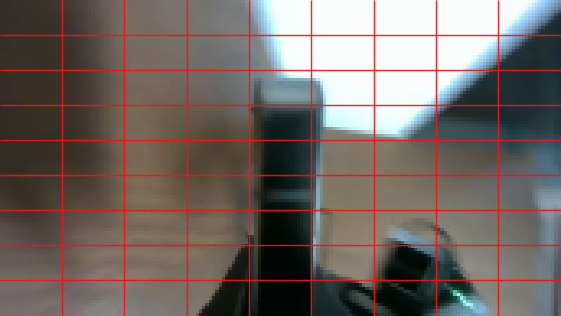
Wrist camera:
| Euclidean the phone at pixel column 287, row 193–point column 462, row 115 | 1064 millimetres |
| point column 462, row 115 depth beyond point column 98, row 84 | 770 millimetres |
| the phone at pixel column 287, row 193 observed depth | 59 millimetres |
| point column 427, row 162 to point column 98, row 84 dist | 965 millimetres |
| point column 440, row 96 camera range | 620 millimetres |
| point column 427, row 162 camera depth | 931 millimetres |
